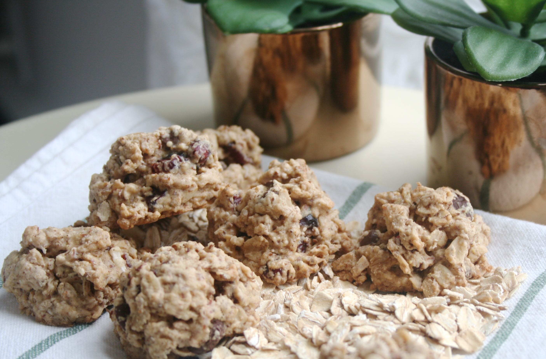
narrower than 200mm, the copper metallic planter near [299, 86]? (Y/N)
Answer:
Y
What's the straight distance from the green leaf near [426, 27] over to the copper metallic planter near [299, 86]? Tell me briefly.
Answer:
Around 75mm, point to point.
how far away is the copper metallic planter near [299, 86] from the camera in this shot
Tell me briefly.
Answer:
433mm or so.
